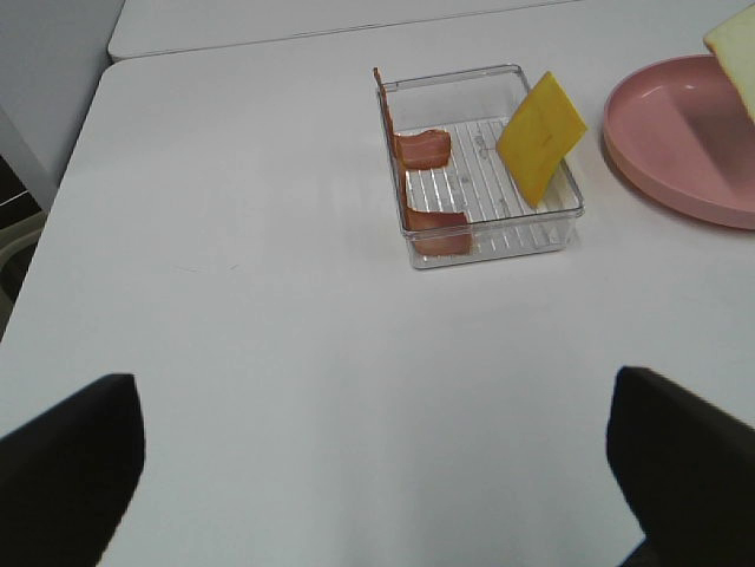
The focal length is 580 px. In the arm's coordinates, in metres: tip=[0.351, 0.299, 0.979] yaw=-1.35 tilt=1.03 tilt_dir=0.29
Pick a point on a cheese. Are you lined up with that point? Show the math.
Cheese: pixel (546, 126)
Going straight down, the gripper lands: below the image
Offset right in the image ≈ 0.121 m
Offset up in the image ≈ 0.320 m
Image right, in the arm's axes = (cos(yaw), sin(yaw)) = (cos(-1.35), sin(-1.35)) = (0.219, -0.976)
Image up, in the arm's axes = (-sin(yaw), cos(yaw)) = (0.976, 0.219)
Move = offset right × image right + offset up × image up = 0.121 × (0.219, -0.976) + 0.320 × (0.976, 0.219) = (0.339, -0.048) m
New position = tip + move = (0.351, 0.299) + (0.339, -0.048) = (0.690, 0.251) m
Distance to move = √(0.339² + (-0.048)²) = 0.342 m
Lined up (within 0.02 m)? 0.342 ≥ 0.02, so no
